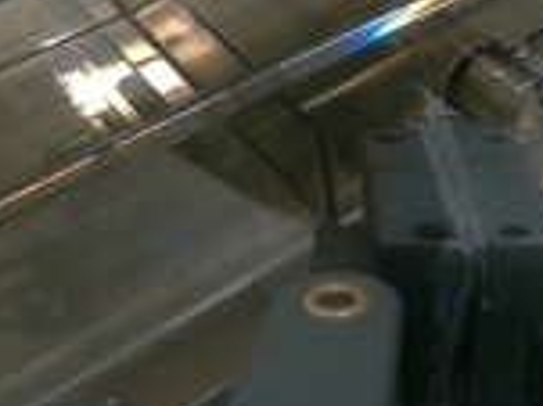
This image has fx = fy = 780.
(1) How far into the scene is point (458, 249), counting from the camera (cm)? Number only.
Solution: 8.5
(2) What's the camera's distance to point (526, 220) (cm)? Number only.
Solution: 8.8
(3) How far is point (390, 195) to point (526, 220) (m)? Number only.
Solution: 0.017
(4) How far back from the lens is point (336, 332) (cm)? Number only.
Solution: 7.5
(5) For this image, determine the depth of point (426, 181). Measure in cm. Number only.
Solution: 9.8
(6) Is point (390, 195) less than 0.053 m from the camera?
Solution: no
